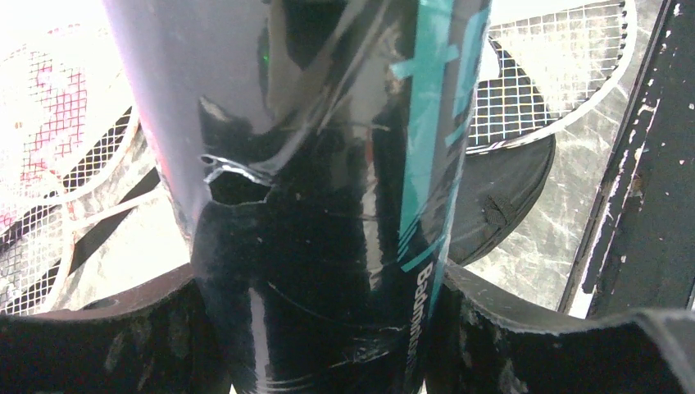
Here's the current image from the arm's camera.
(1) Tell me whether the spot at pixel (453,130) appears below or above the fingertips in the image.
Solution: Above
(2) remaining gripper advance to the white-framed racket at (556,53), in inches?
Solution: 7.3 inches
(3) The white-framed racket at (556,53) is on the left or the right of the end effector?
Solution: Right
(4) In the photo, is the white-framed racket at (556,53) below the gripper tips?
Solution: No
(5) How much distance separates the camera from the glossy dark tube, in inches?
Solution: 2.1 inches
